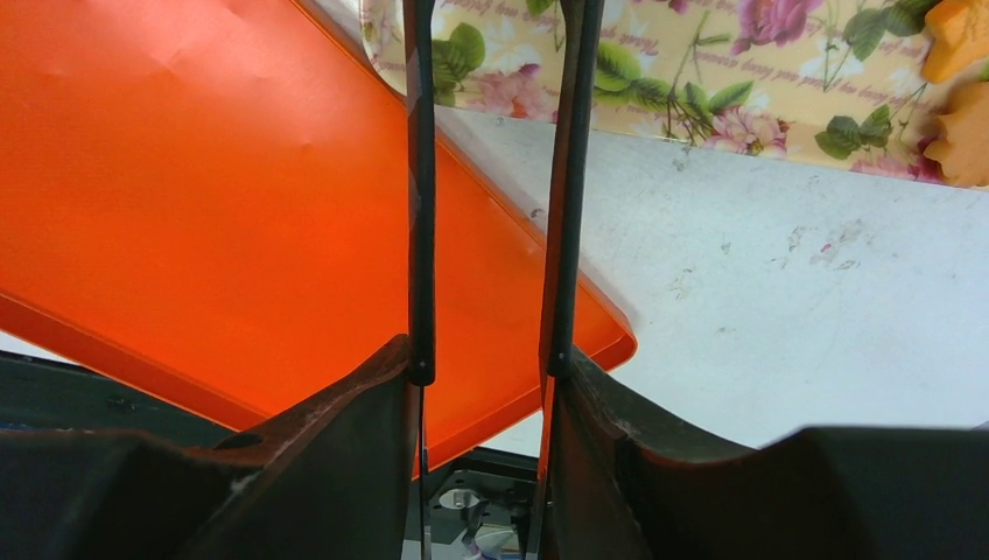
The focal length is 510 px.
- Would turning the camera right swing it away from or toward the glossy floral tray @ [771, 78]?
= toward
- Sliding the orange cookie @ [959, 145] straight sideways out of the frame, which way is the longer trip, left or right?
= left
- Which way, right or left, should the orange cookie be pushed, as seen from the camera, to bring it to the middle of the picture?
= left
- To hold on to the glossy floral tray @ [771, 78] for as long as possible while panning, which way should the camera go, right or left?
= right
